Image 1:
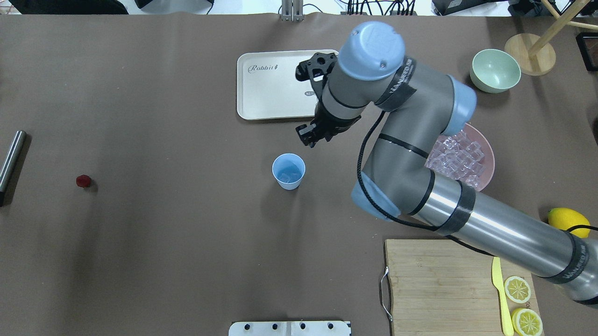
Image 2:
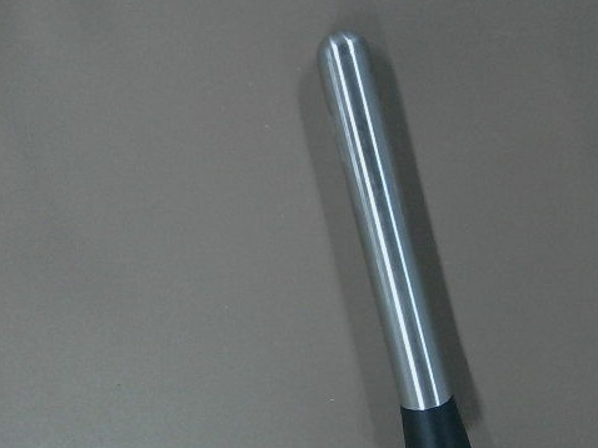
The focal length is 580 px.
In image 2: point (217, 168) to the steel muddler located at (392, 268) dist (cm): 9.4
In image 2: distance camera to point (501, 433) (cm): 29.1
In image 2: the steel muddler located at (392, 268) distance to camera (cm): 26.3
